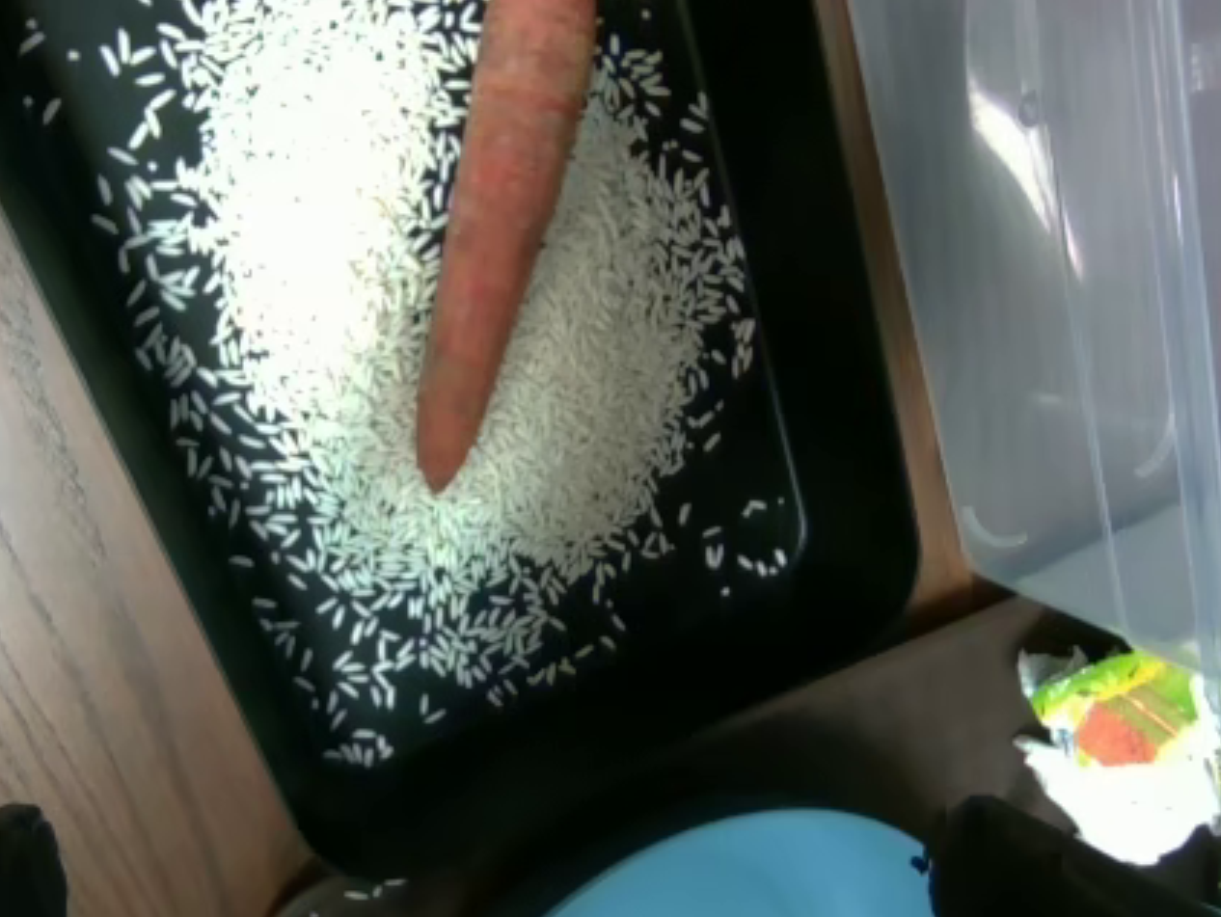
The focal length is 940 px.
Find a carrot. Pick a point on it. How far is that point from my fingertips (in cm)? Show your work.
Where the fingertips would meet: pixel (481, 852), depth ≈ 9.5 cm
Carrot: pixel (530, 79), depth ≈ 21.5 cm
Forward = object depth - fingertip depth = 21.5 - 9.5 = 12.0 cm
Right of the fingertips ≈ 1.0 cm
Down from the fingertips ≈ -13.5 cm
Straight-line distance = √(forward² + right² + down²) = √(12.0² + 1.0² + (-13.5)²) = 18.1 cm
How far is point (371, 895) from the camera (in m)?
0.29
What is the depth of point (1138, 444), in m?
0.23
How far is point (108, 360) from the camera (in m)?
0.23
